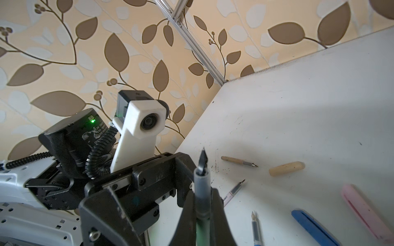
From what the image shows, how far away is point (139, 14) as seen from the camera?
664mm

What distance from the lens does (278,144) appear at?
31.4 cm

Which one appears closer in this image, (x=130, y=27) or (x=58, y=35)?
(x=58, y=35)

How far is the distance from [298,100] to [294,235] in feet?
0.920

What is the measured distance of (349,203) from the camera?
7.15 inches

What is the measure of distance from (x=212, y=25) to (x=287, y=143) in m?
0.571

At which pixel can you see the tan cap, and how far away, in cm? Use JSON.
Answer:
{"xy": [286, 168], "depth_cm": 25.9}

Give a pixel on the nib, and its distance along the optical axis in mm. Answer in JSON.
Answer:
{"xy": [203, 159], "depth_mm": 84}

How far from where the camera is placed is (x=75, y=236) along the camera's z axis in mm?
307

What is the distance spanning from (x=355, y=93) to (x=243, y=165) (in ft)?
0.850

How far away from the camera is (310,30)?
0.422 m

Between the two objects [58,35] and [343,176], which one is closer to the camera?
[343,176]

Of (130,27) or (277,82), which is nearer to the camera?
(277,82)

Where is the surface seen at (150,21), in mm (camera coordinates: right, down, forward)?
(-261, -458, 686)

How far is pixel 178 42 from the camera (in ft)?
2.488

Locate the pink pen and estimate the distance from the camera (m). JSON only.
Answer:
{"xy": [233, 191], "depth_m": 0.309}

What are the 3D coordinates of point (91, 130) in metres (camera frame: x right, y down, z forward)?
(-0.143, 0.013, 0.179)

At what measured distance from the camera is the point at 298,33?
0.446 meters

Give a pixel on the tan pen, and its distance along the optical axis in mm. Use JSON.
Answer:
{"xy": [238, 161], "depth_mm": 353}

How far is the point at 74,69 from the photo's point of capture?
55.6 cm

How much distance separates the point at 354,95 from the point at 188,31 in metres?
0.730
